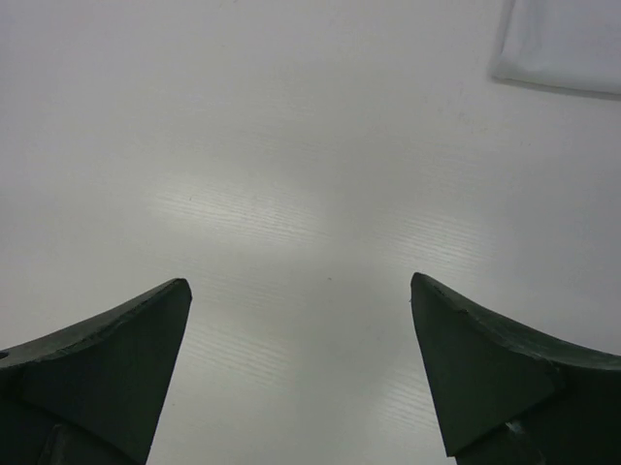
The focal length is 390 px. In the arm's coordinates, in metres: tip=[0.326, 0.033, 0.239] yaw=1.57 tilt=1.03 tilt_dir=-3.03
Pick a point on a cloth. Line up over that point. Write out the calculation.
Cloth: at (561, 43)
Where the gripper would land: (351, 288)
Gap right in the picture ≈ 0.186 m
Gap up in the picture ≈ 0.199 m
Picture right, in the arm's axes = (cos(yaw), sin(yaw)) = (cos(1.57), sin(1.57)) = (0.001, 1.000)
Picture up, in the arm's axes = (-sin(yaw), cos(yaw)) = (-1.000, 0.001)
Move = gap right * picture right + gap up * picture up = 0.186 * (0.001, 1.000) + 0.199 * (-1.000, 0.001) = (-0.199, 0.186) m
New position = tip + move = (0.326, 0.033) + (-0.199, 0.186) = (0.127, 0.219) m
Distance to move = sqrt((-0.199)^2 + 0.186^2) = 0.272 m
Already lined up (within 0.02 m)? 0.272 >= 0.02, so no
